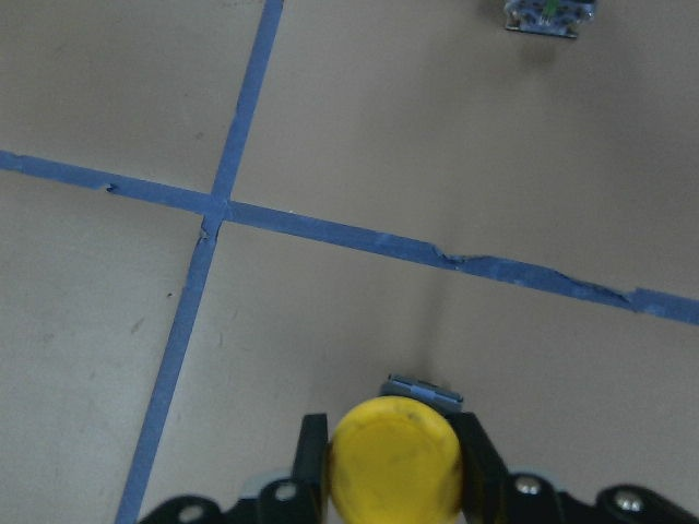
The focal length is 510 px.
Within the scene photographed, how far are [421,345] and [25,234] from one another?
20.6cm

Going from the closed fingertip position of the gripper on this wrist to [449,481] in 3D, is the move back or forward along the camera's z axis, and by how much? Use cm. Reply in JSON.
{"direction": "back", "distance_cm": 2.2}

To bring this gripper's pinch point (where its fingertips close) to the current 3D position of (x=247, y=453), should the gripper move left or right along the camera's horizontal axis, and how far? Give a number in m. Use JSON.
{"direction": "left", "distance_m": 0.057}

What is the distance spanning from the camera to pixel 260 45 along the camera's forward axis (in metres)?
0.252

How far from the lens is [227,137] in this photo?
0.247 metres

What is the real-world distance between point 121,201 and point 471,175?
0.555 ft

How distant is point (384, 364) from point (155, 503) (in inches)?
4.73

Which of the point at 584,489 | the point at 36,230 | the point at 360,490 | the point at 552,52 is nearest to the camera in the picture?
the point at 360,490

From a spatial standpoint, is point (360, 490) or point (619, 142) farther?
point (619, 142)

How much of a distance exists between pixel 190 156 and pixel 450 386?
16.3 cm

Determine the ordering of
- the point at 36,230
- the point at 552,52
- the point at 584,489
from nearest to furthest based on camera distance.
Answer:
the point at 584,489, the point at 552,52, the point at 36,230

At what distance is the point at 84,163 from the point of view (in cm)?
25.9

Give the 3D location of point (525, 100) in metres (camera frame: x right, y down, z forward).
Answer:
(0.077, -0.072, 0.226)

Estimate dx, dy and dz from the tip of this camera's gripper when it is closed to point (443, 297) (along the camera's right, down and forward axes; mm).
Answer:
(28, -42, 58)

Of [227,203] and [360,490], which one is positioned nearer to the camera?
[360,490]

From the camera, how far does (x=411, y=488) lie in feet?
0.450

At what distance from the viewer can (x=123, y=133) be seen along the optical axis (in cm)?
25.7

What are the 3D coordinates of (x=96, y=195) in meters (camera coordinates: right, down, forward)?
(-0.128, -0.033, 0.254)

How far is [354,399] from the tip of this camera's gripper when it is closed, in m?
0.059

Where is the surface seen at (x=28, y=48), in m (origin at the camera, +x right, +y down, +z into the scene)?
(-0.177, -0.117, 0.276)

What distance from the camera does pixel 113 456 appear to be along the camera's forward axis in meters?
0.232

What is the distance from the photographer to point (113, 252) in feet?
0.814

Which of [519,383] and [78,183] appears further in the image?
[78,183]

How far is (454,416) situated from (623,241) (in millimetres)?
112

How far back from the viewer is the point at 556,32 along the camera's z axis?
8.87 inches

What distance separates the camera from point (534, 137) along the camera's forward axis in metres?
0.222

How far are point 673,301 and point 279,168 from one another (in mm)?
178
